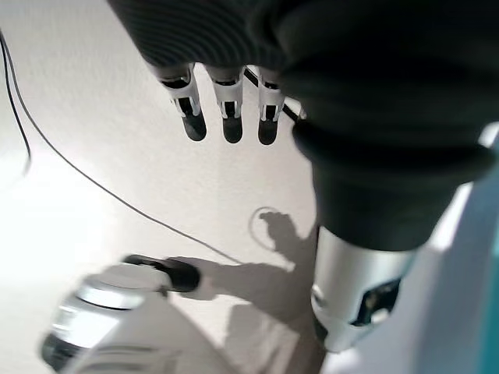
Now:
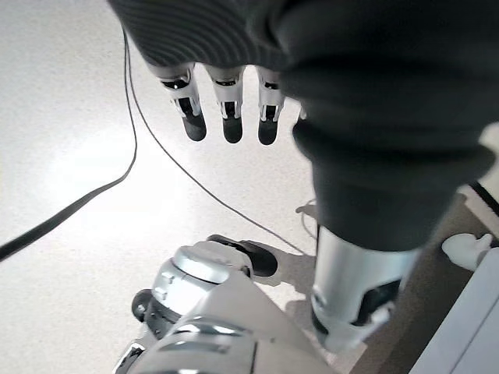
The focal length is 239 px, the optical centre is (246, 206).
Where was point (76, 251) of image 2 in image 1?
out of view
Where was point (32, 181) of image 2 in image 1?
out of view
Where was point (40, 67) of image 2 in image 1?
out of view
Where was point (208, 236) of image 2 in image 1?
[125, 257]
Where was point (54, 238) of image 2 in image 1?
out of view
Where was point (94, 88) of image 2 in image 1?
out of view
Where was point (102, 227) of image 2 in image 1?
out of view
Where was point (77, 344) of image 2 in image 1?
out of view
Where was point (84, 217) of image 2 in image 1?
out of view
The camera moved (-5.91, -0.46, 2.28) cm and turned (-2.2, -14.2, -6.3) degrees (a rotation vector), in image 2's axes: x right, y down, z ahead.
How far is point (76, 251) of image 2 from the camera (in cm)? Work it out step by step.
Same point in image 1: out of view, so can't triangulate
Depth by eye ≈ 59.7 cm
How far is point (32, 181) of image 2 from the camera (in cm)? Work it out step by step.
Same point in image 1: out of view, so can't triangulate
Depth by eye ≈ 61.0 cm
